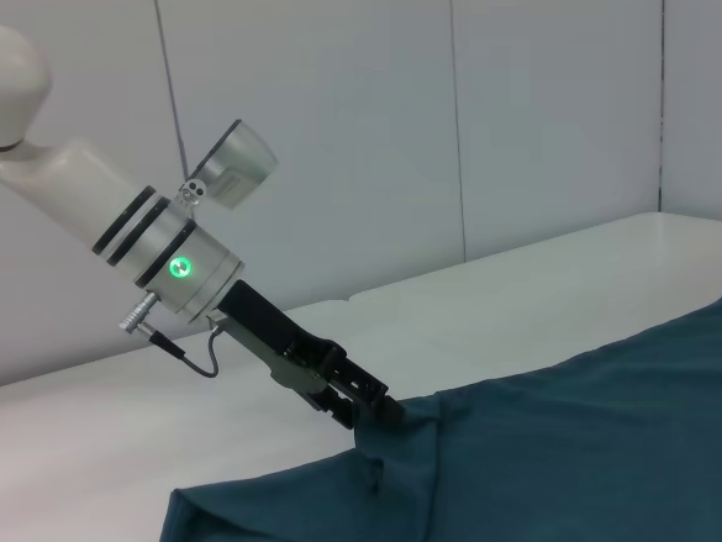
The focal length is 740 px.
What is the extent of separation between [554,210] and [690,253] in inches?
7.90

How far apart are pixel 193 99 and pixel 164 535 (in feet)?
1.505

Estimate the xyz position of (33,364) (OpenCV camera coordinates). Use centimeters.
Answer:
(-33.8, 9.7, 79.0)

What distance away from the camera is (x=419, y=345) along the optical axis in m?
0.765

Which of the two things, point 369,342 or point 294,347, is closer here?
point 294,347

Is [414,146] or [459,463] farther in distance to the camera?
[414,146]

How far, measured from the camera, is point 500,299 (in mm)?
874

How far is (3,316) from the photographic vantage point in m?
0.762

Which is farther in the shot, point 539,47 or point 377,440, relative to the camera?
point 539,47

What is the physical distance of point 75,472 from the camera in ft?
1.932

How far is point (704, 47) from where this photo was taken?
3.497 feet

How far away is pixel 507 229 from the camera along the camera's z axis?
1.054m

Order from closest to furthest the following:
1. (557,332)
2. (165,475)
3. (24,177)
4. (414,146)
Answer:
(24,177) < (165,475) < (557,332) < (414,146)

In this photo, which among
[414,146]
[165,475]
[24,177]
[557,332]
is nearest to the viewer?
[24,177]

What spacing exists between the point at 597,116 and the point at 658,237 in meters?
0.195

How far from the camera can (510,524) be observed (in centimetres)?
46.2

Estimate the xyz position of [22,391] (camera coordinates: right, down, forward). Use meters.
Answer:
(-0.334, 0.120, 0.757)

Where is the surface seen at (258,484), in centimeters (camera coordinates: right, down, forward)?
(-7.0, 14.6, 51.7)

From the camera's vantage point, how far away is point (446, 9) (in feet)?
2.960

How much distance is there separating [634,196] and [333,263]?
53.6 centimetres

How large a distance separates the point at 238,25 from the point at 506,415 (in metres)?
0.481

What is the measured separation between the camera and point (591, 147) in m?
1.092

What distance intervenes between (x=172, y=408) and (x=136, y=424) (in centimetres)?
3.5
